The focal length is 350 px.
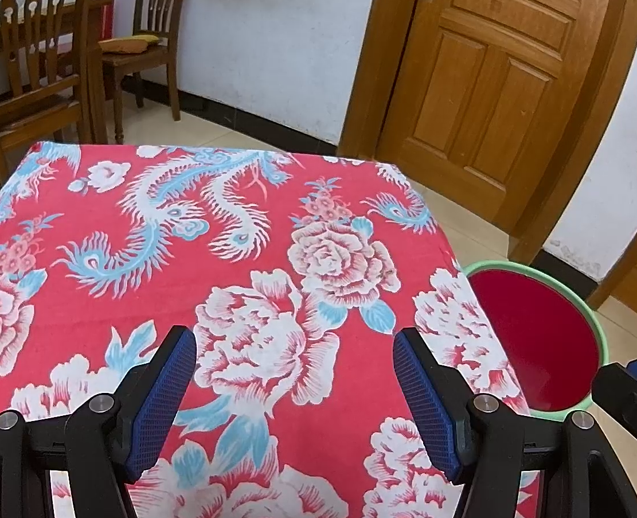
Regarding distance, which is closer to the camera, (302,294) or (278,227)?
(302,294)

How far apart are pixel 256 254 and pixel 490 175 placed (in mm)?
1456

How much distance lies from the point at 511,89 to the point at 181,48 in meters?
1.66

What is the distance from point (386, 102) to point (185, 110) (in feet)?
3.71

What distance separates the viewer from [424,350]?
4.19 inches

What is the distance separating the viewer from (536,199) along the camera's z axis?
1.31m

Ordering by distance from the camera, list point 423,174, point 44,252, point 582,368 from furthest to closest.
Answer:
point 423,174 > point 582,368 > point 44,252

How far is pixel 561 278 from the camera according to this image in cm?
129.1

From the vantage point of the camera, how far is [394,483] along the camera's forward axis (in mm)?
206

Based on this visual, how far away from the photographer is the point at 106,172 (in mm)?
385

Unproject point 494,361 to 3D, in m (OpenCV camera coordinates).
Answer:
(0.168, 0.099, 0.298)

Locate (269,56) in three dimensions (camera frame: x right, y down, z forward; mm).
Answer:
(-212, -917, 1410)

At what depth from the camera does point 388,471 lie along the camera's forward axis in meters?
0.21

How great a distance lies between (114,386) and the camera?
8.34 inches

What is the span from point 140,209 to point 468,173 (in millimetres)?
1508

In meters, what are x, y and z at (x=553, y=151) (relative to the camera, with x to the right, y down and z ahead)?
(1.020, -0.443, 1.227)

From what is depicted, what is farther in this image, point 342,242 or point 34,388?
point 342,242

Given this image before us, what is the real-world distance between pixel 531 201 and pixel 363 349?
144.5 centimetres

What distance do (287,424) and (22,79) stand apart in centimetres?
114.9

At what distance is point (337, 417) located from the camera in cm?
23.8

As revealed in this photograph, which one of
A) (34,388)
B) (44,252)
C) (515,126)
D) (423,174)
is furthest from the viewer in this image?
(423,174)

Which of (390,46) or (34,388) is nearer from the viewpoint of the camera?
(34,388)

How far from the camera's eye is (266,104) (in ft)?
5.15
